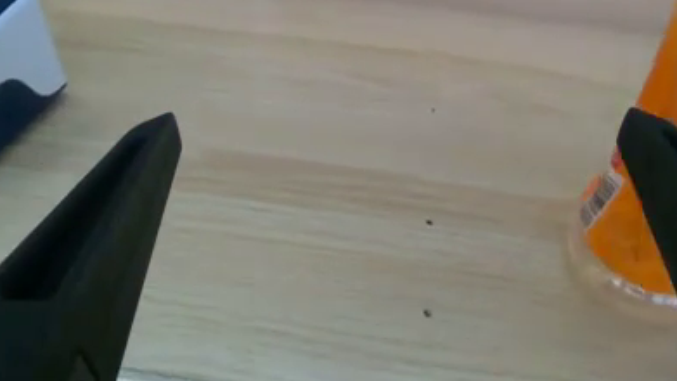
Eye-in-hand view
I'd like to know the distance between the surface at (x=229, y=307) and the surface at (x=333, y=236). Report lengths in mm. 62 millimetres
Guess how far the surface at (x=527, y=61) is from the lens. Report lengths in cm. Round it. 43 centimetres
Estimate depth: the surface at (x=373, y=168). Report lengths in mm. 322 millimetres
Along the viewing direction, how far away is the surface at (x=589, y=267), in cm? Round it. 28 centimetres
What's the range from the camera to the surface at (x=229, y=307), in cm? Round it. 25 centimetres
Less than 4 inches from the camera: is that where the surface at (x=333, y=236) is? no
